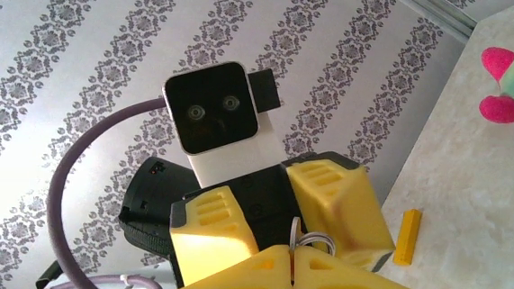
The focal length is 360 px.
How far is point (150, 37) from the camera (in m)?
0.724
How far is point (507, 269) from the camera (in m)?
0.386
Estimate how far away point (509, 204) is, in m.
0.428
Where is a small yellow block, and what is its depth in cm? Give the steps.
Position in the image: (410, 221)
Opposite edges: (401, 264), (413, 209)
Size in the image = √((413 - 401)² + (264 - 209)²) = 56 px
True size ≈ 9.2 cm
Distance from the camera = focal length × true size / size in the image = 360 × 9.2 / 56 = 59.1 cm
